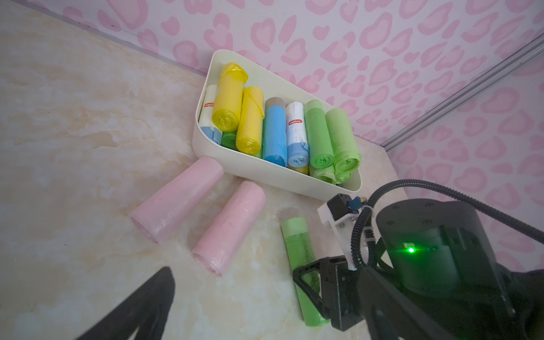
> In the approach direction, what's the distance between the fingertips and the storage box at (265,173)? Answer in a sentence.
The along-axis distance from the fingertips to the storage box at (265,173) works out to 233 mm.
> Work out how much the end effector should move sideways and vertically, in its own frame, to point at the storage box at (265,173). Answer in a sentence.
Aligning the claw with the storage box at (265,173) in the end effector's frame takes 1 mm to the left and 69 mm down.
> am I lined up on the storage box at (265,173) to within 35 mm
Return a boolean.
False
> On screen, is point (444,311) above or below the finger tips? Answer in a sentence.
In the photo, point (444,311) is below the finger tips.
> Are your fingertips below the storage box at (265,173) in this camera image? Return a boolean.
True.
